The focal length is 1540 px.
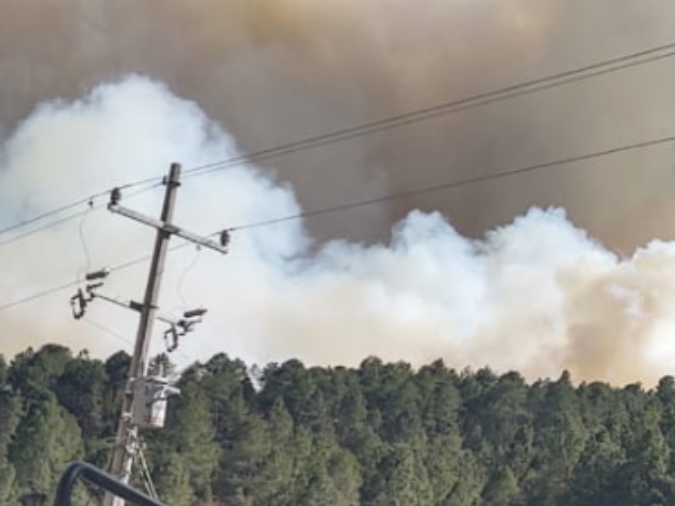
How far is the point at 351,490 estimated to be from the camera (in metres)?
53.9

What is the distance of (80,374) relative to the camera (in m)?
71.7

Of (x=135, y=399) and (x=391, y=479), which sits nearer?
(x=135, y=399)

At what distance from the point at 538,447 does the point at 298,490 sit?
13752 millimetres

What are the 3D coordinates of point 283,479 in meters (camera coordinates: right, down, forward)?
(-1.81, 7.96, 54.83)

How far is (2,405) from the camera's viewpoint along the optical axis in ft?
215

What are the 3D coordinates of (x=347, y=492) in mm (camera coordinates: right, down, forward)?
(384, 8256, 53529)

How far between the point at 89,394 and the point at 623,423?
913 inches

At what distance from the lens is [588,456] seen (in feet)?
187

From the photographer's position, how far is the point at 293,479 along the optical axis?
55102 mm

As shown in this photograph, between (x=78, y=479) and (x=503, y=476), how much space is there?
56.3 metres

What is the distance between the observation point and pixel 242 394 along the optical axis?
6556 cm

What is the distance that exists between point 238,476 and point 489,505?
9083 mm

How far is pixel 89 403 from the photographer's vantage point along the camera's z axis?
6726 centimetres

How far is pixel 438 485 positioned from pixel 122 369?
14.4 metres

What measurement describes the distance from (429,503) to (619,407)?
50.3ft

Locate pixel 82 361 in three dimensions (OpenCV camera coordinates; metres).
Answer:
(-11.65, 5.07, 73.97)

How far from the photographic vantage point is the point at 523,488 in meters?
56.7

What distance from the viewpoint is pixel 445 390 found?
73394mm
